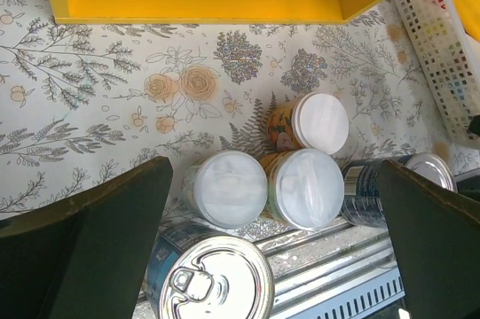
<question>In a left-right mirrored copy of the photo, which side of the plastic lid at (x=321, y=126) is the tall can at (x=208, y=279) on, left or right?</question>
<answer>Right.</answer>
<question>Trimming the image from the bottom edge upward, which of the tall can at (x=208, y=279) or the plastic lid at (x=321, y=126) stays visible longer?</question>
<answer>The plastic lid.</answer>
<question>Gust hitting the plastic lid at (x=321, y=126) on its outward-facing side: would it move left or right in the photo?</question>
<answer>Left.</answer>
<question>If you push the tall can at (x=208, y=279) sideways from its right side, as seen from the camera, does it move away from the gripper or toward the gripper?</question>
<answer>Away from the gripper.</answer>
